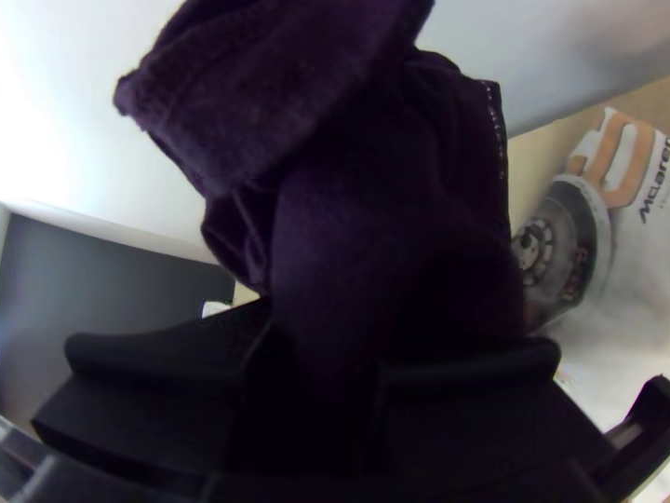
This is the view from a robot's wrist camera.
- Give me the range from the camera to pixel (410, 169). [inches]
- roughly 3.0 in
- Estimate depth: pixel (41, 251). [inches]
- roughly 49.8 in
- What distance is pixel (119, 198) from the camera at? [inches]
- roughly 32.0 in
- Pixel (118, 373) and pixel (183, 237): which one is nearer to the camera?
- pixel (118, 373)
- Which is at a greater distance from the camera, pixel (552, 213) or pixel (381, 150)?
- pixel (552, 213)
- If you measured straight from pixel (118, 373) to pixel (381, 150) with a ruler, what would you get? [inches]
- roughly 2.9 in
